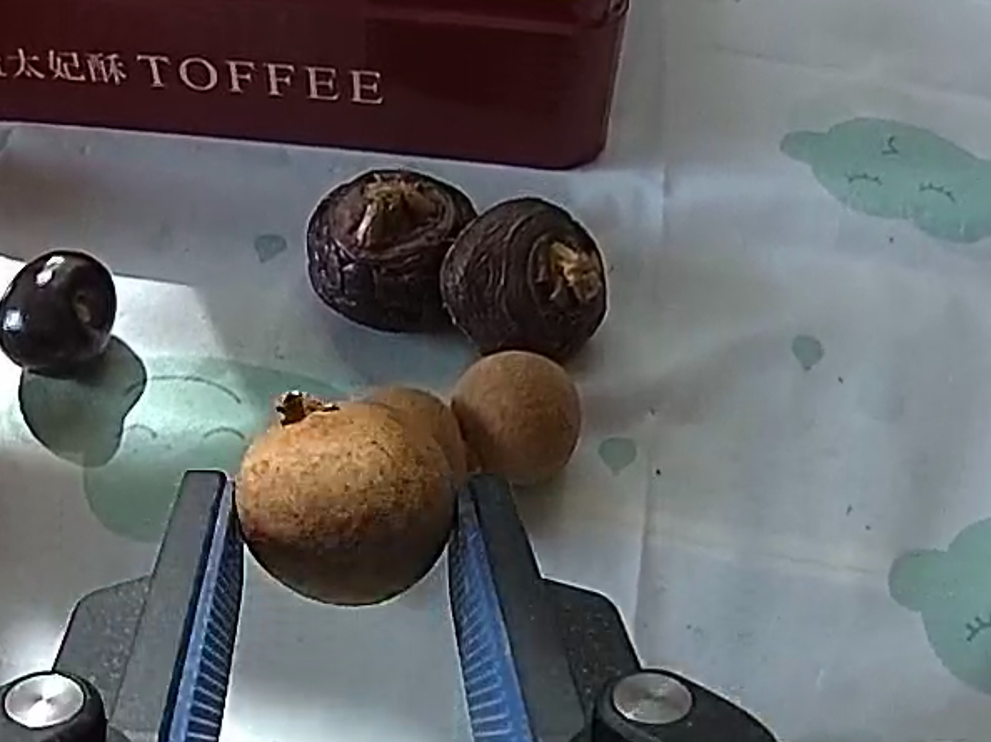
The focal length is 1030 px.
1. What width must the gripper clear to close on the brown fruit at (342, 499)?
2.4 centimetres
